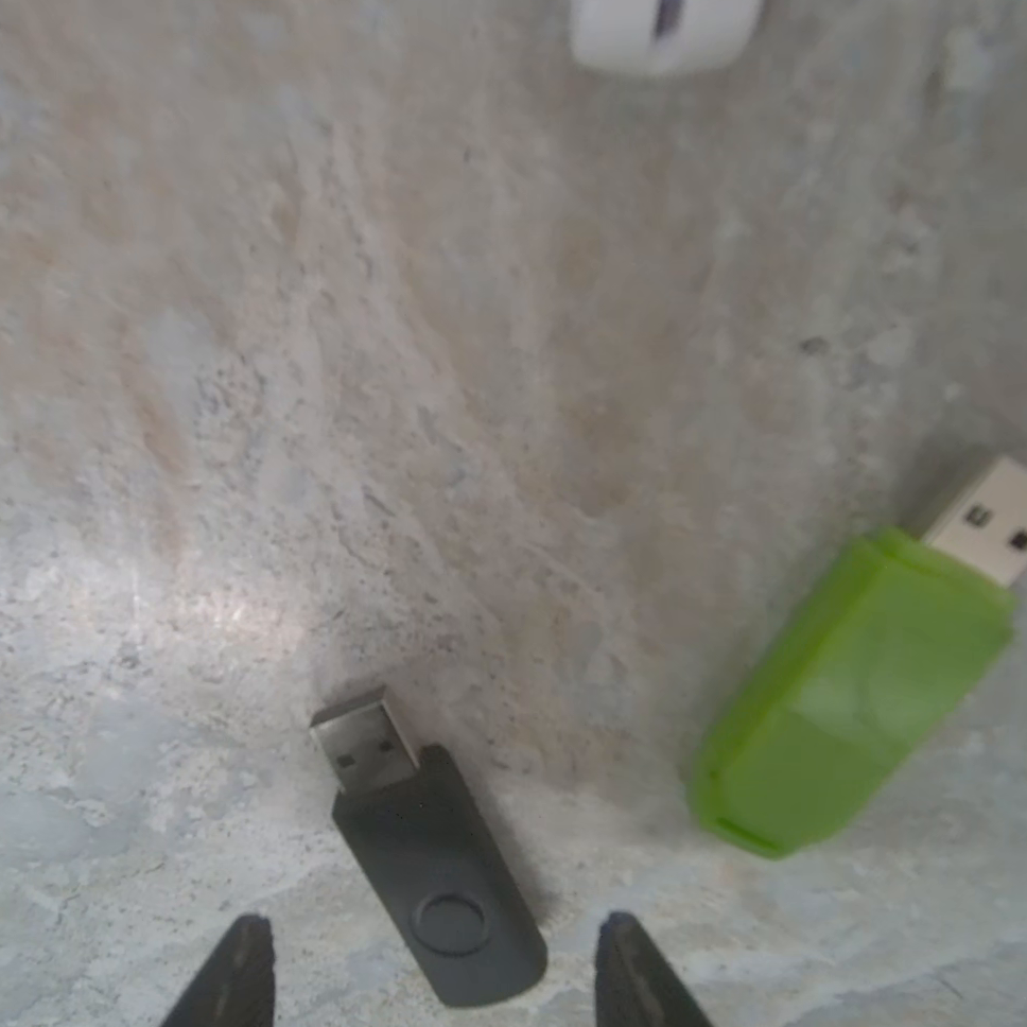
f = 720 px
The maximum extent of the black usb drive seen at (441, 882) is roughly 2 in.
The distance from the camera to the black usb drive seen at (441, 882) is 4 in.
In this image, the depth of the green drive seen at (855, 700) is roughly 4 in.
